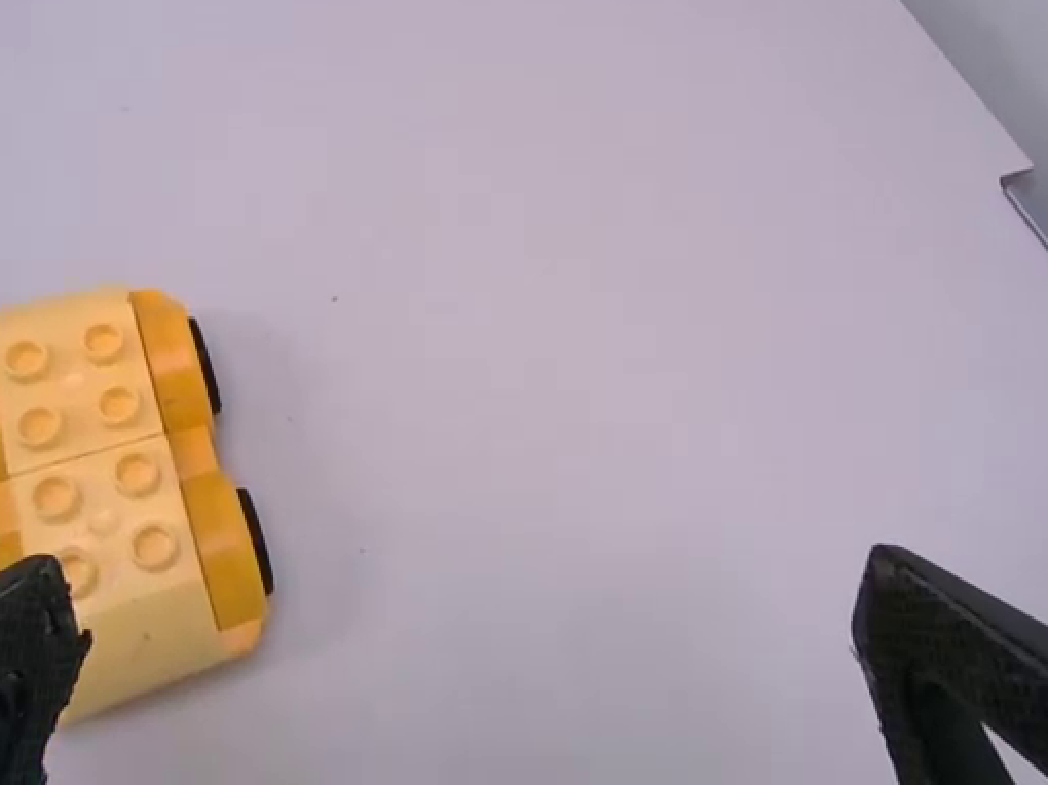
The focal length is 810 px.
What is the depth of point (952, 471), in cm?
26.8
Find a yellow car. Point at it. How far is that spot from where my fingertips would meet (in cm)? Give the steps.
Where the fingertips would meet: pixel (466, 596), depth ≈ 9.5 cm
Yellow car: pixel (77, 403), depth ≈ 17.4 cm
Forward = object depth - fingertip depth = 17.4 - 9.5 = 7.9 cm
Right of the fingertips ≈ -8.4 cm
Down from the fingertips ≈ -1.3 cm
Total distance = √(forward² + right² + down²) = √(7.9² + (-8.4)² + (-1.3)²) = 11.6 cm
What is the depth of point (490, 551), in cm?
22.0
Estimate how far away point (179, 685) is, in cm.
18.8
